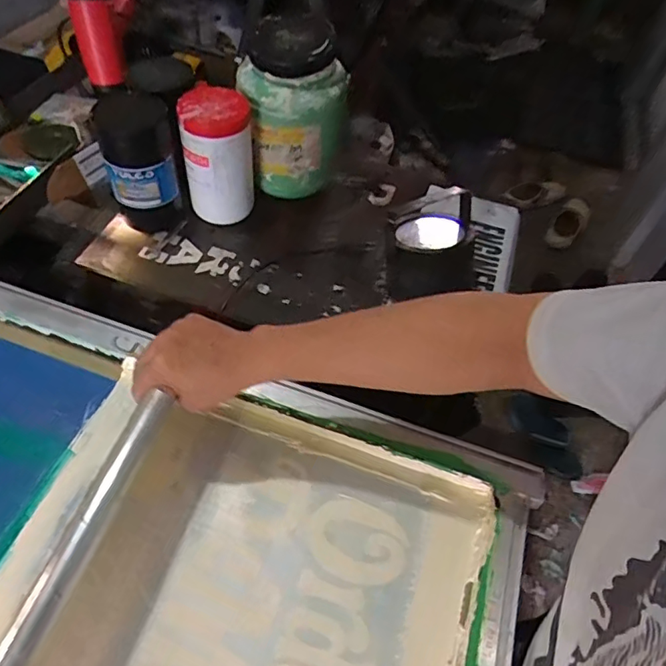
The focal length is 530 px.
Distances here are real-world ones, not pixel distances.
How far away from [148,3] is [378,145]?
101.9cm

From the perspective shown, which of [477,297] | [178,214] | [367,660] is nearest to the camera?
[477,297]

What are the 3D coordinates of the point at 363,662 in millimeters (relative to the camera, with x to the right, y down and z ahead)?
(28, 299, 482)

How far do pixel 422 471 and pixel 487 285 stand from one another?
11.92 inches

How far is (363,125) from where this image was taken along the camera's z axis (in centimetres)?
208.2

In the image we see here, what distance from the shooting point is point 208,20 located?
6.262ft

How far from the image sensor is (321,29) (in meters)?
1.56

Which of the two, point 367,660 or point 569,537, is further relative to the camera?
point 569,537

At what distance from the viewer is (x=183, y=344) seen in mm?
475

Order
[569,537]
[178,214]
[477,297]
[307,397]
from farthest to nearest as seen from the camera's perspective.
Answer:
[569,537] → [178,214] → [307,397] → [477,297]

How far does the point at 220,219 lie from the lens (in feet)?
2.56

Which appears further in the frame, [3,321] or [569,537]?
[569,537]

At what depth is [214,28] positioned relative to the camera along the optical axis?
1938 millimetres

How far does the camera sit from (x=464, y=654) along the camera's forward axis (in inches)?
19.21

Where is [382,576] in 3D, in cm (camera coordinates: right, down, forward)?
(4.9, 24.0, 52.2)

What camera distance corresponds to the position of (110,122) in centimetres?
64.7

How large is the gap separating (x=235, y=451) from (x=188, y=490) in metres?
0.06

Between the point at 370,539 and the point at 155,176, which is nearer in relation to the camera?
the point at 370,539

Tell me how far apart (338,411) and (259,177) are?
15.77 inches

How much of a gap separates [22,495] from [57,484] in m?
0.04

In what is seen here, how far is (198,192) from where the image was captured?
75.9 cm

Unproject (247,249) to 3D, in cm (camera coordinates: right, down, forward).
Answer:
(-12.3, -12.0, 76.4)

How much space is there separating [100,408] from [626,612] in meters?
0.53
